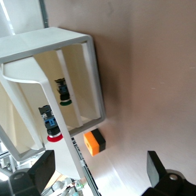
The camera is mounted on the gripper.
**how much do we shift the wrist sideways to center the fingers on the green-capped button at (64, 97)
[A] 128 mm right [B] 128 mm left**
B

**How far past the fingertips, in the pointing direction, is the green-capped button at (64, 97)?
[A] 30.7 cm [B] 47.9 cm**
A

